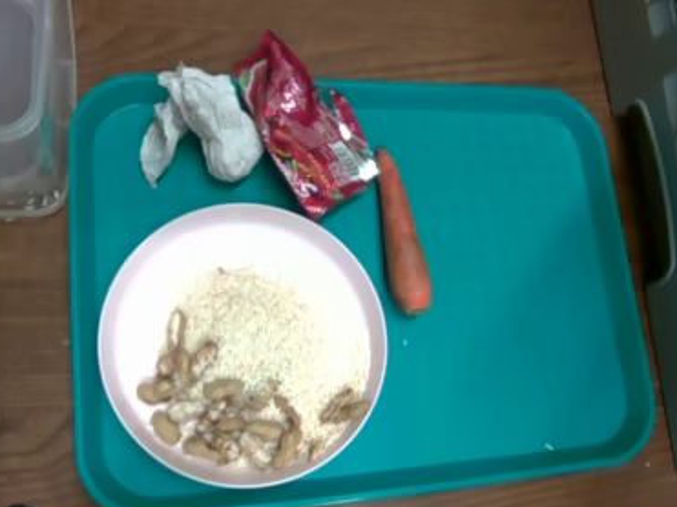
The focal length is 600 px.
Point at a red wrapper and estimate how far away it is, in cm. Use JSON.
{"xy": [311, 130], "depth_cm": 42.7}
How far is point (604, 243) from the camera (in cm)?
47.5
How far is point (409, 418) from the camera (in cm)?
41.7
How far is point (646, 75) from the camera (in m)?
0.48
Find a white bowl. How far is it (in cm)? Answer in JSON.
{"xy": [238, 236], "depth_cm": 40.5}
